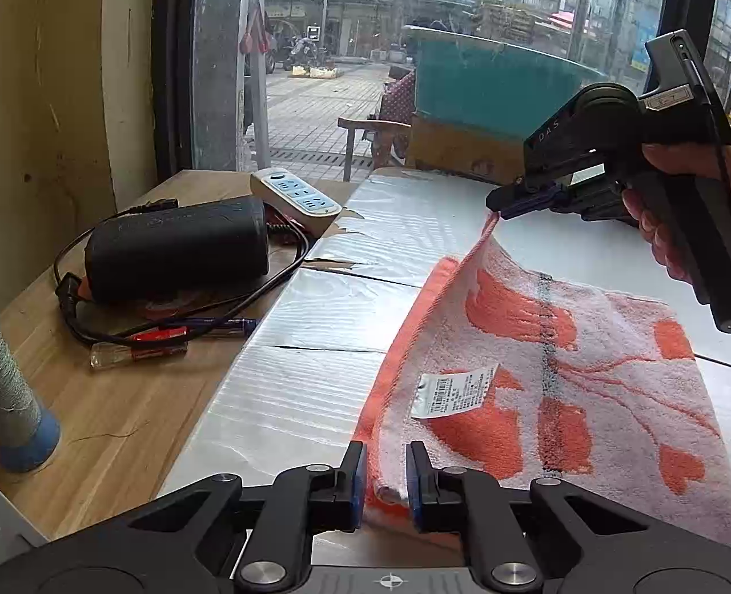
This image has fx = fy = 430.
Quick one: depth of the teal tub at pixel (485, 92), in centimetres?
60.8 cm
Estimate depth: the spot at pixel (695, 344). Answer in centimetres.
31.4 cm
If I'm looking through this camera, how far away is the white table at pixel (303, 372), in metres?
0.248 m
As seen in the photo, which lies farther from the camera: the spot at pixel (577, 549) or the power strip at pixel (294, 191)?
The power strip at pixel (294, 191)
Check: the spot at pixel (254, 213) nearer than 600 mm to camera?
Yes
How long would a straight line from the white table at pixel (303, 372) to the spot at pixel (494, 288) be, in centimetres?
15.6 cm
